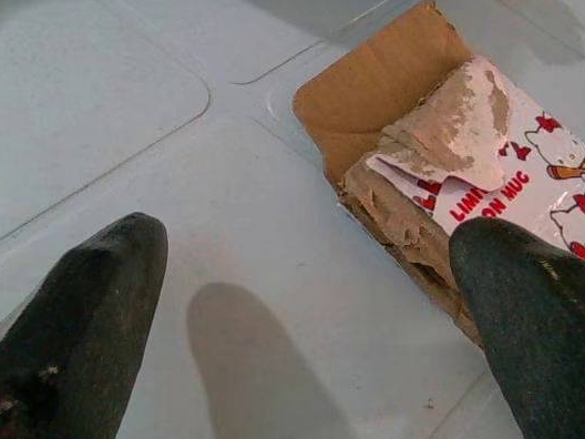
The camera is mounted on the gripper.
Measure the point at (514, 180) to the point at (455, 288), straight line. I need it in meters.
0.05 m
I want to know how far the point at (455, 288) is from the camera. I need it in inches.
4 in
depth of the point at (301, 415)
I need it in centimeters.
11 cm
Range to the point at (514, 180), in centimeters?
13 cm
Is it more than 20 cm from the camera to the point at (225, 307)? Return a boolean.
false
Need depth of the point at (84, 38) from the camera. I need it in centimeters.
15 cm
